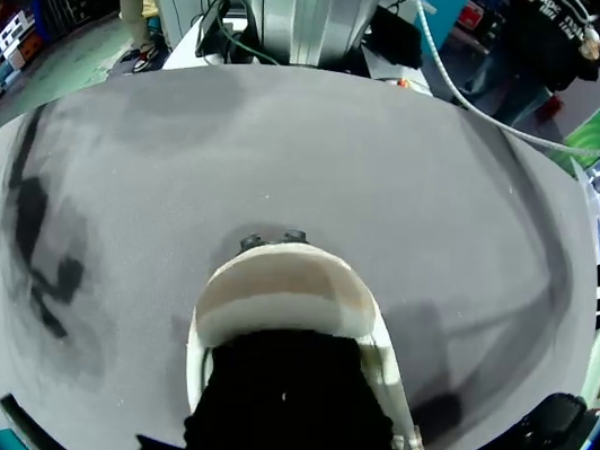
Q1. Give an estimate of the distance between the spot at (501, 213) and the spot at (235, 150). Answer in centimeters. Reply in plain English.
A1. Taking depth into account, the spot at (501, 213) and the spot at (235, 150) are 30.0 centimeters apart.

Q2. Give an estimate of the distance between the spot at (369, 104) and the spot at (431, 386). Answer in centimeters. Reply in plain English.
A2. Taking depth into account, the spot at (369, 104) and the spot at (431, 386) are 28.4 centimeters apart.

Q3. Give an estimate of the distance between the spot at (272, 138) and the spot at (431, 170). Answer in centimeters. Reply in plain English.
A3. Taking depth into account, the spot at (272, 138) and the spot at (431, 170) are 15.9 centimeters apart.

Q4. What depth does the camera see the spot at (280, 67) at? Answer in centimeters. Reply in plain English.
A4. The estimated depth of the spot at (280, 67) from the camera is 23.4 centimeters.

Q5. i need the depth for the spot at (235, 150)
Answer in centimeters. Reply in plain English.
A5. The depth of the spot at (235, 150) is 19.2 centimeters.

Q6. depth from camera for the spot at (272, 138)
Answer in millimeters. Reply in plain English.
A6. The spot at (272, 138) lies at roughly 200 millimeters from the camera.

